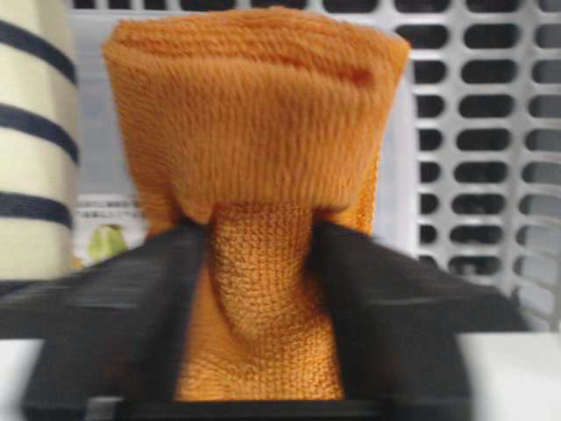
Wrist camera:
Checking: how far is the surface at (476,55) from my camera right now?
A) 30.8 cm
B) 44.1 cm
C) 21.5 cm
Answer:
C
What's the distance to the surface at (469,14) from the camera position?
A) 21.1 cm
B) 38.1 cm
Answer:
A
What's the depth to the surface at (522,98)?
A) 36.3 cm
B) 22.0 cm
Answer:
B
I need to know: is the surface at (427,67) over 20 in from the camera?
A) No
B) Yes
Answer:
A
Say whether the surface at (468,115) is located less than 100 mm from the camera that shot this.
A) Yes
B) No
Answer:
B
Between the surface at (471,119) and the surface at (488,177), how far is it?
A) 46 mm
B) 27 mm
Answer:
B
